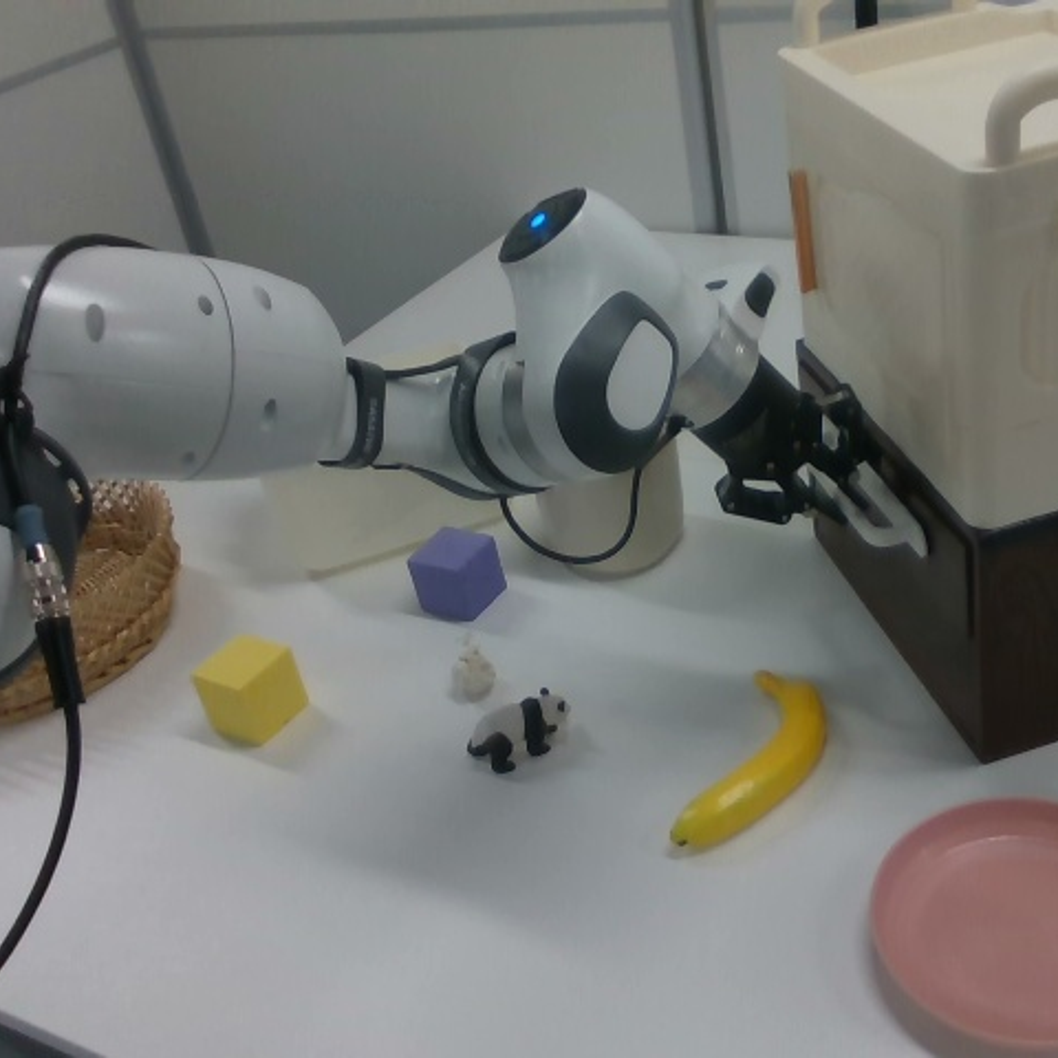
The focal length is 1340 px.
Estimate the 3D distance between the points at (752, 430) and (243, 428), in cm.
39.6
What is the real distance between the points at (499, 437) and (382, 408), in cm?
7.3
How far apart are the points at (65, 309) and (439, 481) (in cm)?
33.4
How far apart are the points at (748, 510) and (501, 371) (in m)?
0.26
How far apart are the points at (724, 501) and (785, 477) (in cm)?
5.0
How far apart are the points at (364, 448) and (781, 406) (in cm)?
29.3
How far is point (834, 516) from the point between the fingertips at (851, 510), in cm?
2.2
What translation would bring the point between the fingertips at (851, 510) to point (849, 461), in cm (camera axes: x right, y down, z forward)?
-0.8, -3.6, -4.9
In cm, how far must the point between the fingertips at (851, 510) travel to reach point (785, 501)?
6.1
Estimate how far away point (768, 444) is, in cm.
94.1
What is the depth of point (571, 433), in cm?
79.3
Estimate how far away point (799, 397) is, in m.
0.96
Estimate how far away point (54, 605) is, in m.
0.54
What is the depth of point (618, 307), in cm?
81.5
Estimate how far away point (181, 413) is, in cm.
60.6
